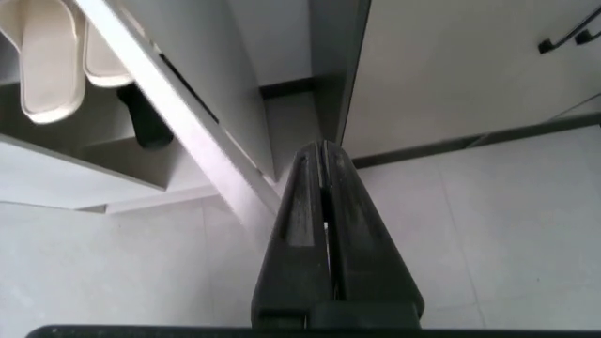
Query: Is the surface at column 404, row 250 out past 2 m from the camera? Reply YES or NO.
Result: NO.
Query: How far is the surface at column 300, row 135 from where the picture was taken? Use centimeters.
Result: I'd say 111.4 cm.
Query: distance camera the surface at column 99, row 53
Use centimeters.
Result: About 37.9 cm from the camera.
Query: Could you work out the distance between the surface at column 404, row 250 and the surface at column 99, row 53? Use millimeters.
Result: Around 983 mm.
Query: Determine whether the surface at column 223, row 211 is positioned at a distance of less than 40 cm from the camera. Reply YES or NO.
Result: NO.
